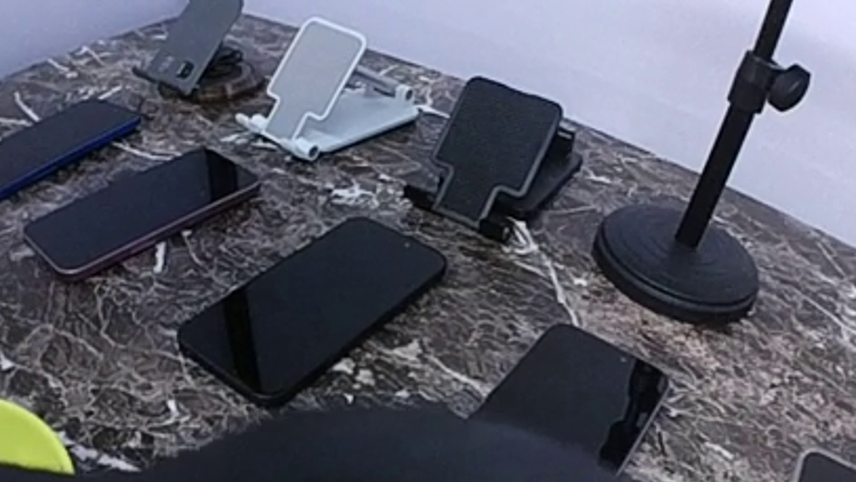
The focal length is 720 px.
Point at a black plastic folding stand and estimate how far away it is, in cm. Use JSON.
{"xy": [196, 62], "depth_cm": 54.4}
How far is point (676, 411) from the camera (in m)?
0.35
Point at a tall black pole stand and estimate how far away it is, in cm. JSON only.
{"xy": [690, 272], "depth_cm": 41.0}
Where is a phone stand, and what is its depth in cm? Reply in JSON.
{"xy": [318, 118], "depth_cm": 48.1}
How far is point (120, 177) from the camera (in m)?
0.46
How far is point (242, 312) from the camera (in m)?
0.36
